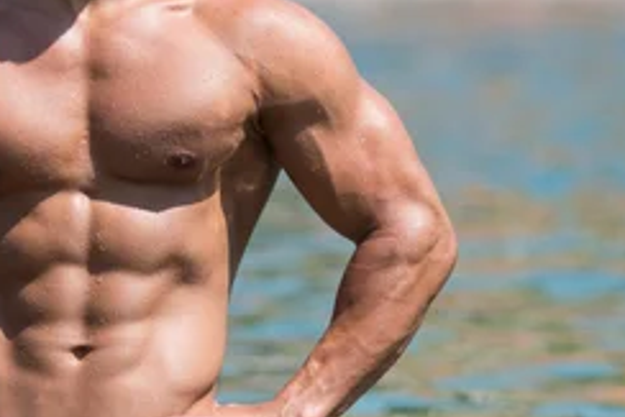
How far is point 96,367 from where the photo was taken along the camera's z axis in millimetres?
5409

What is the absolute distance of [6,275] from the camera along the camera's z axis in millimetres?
5421

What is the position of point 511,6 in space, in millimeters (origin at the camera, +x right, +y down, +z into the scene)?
(2327, -2372, 37209)

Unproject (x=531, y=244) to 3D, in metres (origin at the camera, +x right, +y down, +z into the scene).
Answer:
(0.97, 0.16, 14.02)

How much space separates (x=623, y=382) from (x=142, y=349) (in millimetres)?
4856

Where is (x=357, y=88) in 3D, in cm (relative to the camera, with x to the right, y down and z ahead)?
(8, -20, 541)

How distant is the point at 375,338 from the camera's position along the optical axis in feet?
18.1

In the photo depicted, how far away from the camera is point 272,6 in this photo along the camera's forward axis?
533 cm

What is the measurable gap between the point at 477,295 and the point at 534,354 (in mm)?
1505

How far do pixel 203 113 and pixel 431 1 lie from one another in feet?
109

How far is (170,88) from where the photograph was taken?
530 centimetres

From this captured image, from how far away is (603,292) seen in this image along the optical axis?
1234 centimetres

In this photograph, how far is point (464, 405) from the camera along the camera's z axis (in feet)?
31.7

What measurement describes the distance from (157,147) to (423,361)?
17.4 feet

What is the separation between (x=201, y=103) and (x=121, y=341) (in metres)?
0.44

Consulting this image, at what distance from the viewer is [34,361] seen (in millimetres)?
5414

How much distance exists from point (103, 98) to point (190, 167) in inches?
7.7

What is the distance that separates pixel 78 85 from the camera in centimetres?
531

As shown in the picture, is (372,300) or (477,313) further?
(477,313)
